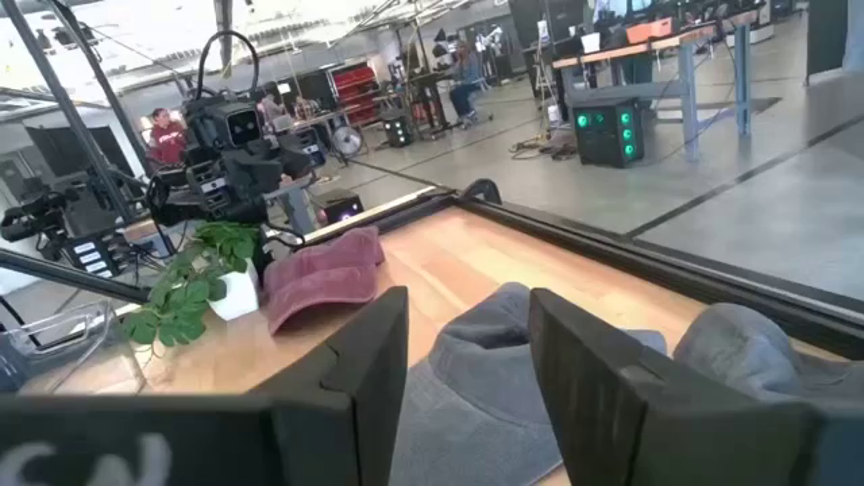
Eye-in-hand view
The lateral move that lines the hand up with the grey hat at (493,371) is 3.2cm to the right.
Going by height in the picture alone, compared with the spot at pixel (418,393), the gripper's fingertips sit higher.
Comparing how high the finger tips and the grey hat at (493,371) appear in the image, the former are higher.
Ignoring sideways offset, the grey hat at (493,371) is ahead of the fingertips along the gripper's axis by 15.2cm.
